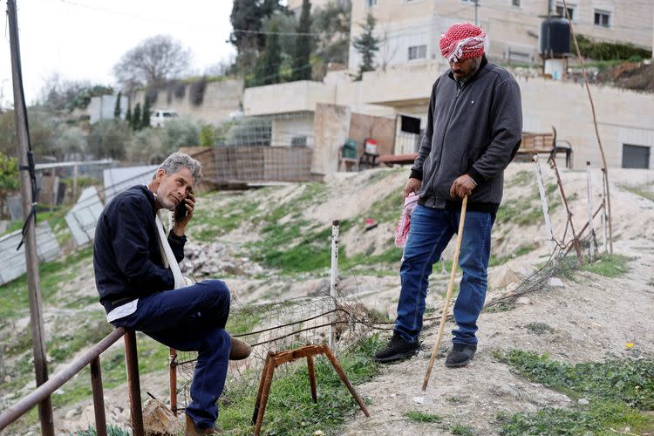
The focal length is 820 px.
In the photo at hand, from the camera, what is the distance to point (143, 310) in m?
4.32

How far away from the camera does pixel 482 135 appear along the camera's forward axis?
525cm

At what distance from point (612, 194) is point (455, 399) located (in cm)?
1147

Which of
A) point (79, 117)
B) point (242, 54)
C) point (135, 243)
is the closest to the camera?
point (135, 243)

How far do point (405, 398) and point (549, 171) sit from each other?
13.8 meters

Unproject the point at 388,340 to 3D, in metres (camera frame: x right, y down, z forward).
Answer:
(0.46, 0.92, 6.14)

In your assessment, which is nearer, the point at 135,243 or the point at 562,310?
the point at 135,243

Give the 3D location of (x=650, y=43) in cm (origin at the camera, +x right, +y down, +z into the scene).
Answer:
(1647, -891, 4151)

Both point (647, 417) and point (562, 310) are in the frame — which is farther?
point (562, 310)

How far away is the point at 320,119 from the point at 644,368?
24.6 m

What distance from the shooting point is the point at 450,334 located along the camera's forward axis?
6.20 metres

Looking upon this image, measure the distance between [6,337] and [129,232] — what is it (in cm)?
1428

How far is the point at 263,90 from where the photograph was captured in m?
39.8

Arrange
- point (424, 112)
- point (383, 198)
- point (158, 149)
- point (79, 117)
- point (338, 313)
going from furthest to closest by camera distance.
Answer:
point (79, 117) > point (158, 149) > point (424, 112) > point (383, 198) > point (338, 313)

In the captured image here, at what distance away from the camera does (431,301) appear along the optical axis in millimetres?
9055

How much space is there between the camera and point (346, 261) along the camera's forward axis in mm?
16868

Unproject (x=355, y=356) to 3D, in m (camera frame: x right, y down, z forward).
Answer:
(0.20, 0.99, 5.81)

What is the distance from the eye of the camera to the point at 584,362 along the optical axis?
582 centimetres

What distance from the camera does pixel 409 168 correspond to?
20.7 metres

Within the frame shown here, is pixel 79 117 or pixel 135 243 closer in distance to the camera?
pixel 135 243

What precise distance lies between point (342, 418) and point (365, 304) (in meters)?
4.95

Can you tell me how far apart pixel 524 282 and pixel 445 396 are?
3.31 meters

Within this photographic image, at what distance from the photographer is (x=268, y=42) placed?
45237mm
